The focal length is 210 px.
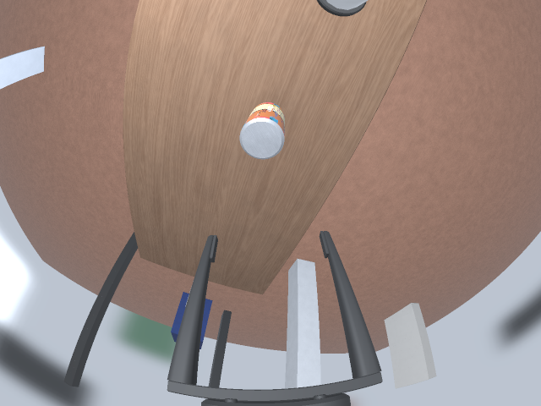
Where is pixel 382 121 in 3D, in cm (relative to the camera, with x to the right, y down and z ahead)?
(59.1, -43.0, 96.0)

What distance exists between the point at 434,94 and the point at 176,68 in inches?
48.03

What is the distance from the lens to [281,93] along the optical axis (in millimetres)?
361

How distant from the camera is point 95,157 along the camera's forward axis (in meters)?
1.190

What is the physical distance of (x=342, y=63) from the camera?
0.314m

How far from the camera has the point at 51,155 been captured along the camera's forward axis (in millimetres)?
1169

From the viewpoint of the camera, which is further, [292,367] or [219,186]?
[292,367]

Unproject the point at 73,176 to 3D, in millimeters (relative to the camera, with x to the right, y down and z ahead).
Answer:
(-1741, -236, 1306)

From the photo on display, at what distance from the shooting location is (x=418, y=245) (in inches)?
60.51

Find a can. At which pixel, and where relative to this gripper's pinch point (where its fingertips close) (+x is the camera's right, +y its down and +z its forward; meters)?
[264, 131], offset (-0.008, -0.124, 0.141)

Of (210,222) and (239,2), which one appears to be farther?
(210,222)

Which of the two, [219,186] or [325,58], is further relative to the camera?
[219,186]

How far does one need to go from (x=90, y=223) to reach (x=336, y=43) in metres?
2.509

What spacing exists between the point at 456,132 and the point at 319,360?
5.470ft

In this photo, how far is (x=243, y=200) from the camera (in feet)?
1.722

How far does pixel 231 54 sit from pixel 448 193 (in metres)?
1.643

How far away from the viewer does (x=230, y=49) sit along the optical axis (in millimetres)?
311

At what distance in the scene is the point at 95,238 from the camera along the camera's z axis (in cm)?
182.9
